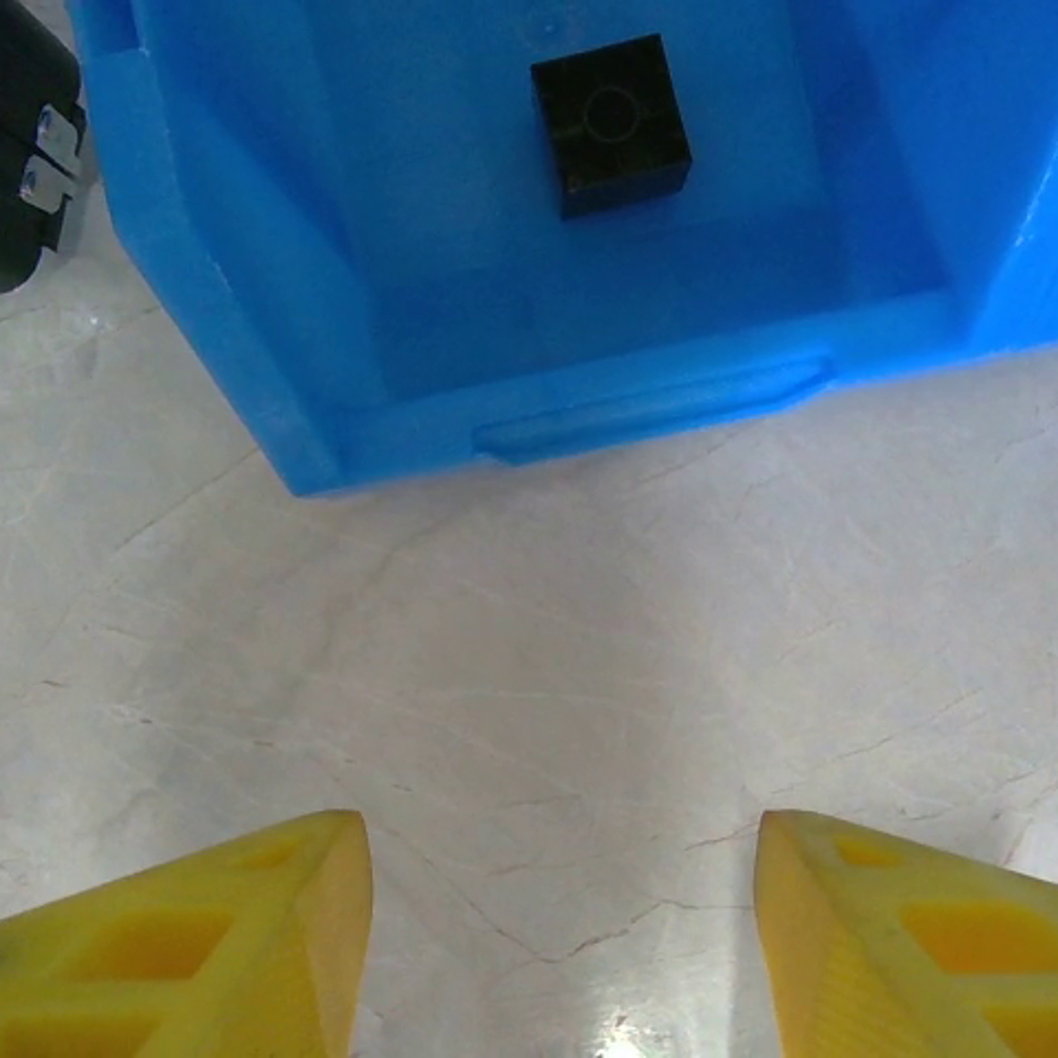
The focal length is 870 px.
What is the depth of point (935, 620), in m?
0.23
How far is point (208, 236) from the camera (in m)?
0.13
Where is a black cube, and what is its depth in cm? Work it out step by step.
Position in the image: (607, 100)
Endpoints: (551, 141), (677, 110)
Apparent size = sqrt((677 - 551)**2 + (141 - 110)**2) = 130 px
Actual size ~ 3.1 cm
Distance = focal length * actual size / apparent size = 870 * 3.1 / 130 = 20.7 cm
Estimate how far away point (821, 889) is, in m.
0.07
